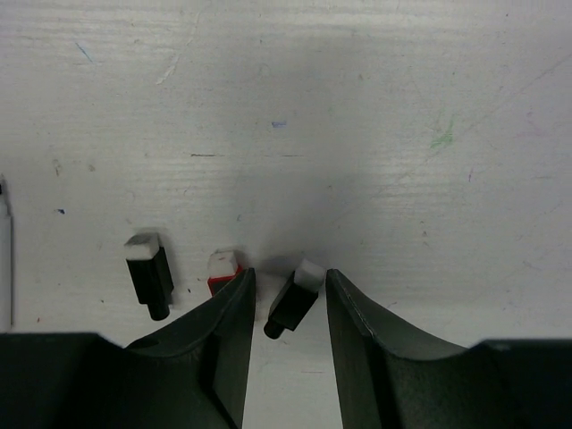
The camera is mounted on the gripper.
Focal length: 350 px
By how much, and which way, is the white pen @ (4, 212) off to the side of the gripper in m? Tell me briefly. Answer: Looks like 0.126 meters left.
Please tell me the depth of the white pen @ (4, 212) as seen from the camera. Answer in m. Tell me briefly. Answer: 0.154 meters or so.
